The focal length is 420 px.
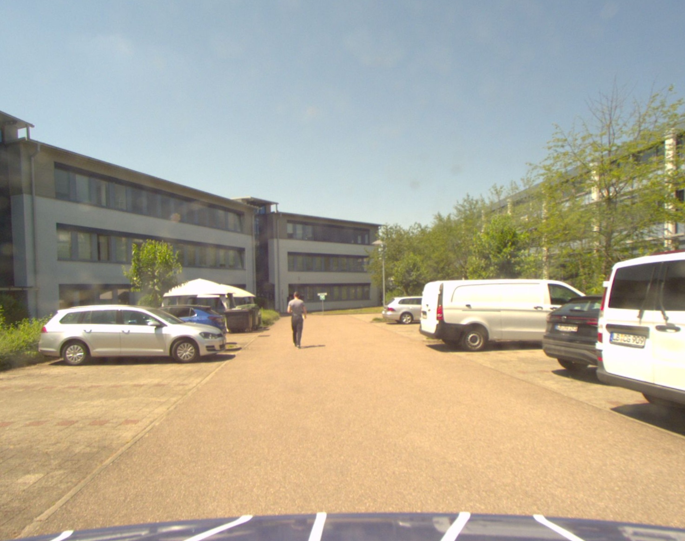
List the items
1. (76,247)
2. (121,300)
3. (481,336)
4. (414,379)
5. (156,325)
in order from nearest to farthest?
(414,379), (156,325), (481,336), (76,247), (121,300)

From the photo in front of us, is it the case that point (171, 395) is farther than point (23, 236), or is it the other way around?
point (23, 236)

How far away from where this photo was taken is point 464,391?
7.12 m

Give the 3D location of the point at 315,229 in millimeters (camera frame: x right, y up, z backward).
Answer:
(-2920, 4232, -45162)

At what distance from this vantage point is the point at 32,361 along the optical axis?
10.4 meters

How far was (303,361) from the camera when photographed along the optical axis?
10921mm

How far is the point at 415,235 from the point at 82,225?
28376 millimetres

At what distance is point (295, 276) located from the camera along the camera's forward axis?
42.8 m

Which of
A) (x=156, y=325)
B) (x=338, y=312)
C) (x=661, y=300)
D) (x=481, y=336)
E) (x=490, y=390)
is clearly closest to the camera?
(x=661, y=300)

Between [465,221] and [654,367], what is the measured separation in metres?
28.8

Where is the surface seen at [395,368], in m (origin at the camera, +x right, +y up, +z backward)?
(1.18, -2.23, -9.54)

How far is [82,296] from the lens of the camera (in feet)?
78.6

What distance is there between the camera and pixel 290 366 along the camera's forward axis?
9967 mm

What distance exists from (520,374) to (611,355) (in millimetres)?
3684

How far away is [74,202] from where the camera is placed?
22662 millimetres

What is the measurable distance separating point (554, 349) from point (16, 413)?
878 centimetres

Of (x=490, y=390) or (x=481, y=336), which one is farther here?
(x=481, y=336)

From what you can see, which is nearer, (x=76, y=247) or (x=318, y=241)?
(x=76, y=247)

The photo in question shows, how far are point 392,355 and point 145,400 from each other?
6492 millimetres

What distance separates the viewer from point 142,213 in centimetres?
2718

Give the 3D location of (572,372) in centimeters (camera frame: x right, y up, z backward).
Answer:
(420, -188, -787)

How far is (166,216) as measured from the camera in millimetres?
29085

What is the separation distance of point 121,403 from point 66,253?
19290mm
